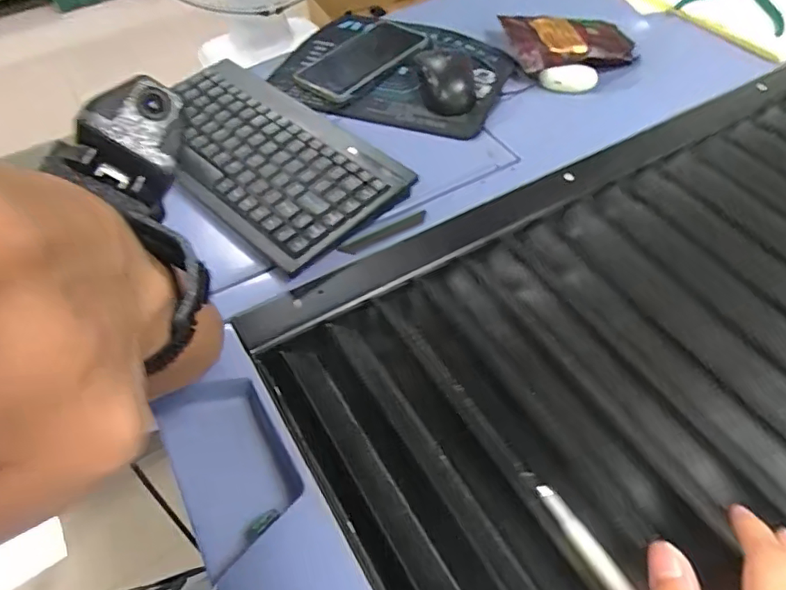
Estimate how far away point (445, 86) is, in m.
0.58
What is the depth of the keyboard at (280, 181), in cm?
52.2
